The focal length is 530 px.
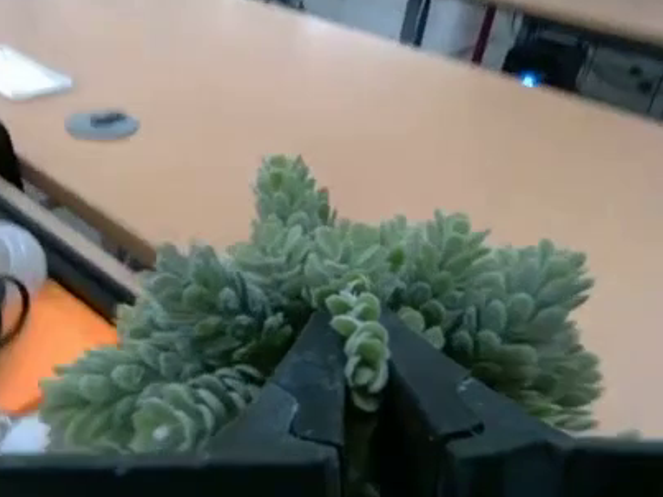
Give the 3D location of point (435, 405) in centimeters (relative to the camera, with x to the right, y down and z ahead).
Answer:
(1.3, 1.9, 6.7)

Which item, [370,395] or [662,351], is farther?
[662,351]

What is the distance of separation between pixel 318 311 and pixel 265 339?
1.8cm

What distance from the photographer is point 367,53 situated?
0.916 metres

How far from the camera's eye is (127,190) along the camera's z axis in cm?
46.0

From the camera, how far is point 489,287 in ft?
0.411

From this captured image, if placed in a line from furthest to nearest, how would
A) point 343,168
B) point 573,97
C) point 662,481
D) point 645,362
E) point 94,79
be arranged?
1. point 573,97
2. point 94,79
3. point 343,168
4. point 645,362
5. point 662,481

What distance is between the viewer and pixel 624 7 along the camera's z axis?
184.5 centimetres

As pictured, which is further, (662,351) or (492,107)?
(492,107)

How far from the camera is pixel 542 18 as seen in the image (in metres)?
1.689

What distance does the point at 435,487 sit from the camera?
0.204ft

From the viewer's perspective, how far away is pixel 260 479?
34 millimetres

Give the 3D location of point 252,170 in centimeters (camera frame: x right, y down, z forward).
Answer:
(-7.9, -7.7, 52.3)

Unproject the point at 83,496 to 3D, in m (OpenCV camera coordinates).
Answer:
(-0.016, 0.016, 0.033)

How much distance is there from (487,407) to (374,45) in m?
0.975

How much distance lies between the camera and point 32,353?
0.952 ft

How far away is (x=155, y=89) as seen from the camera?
656 millimetres

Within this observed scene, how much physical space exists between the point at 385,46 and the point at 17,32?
0.604m

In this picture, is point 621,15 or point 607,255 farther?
point 621,15

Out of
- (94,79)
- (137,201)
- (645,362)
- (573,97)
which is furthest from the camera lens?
(573,97)

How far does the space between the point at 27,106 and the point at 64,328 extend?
1.244 feet

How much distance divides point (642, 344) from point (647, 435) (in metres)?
0.086

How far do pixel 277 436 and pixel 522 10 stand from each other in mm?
1919
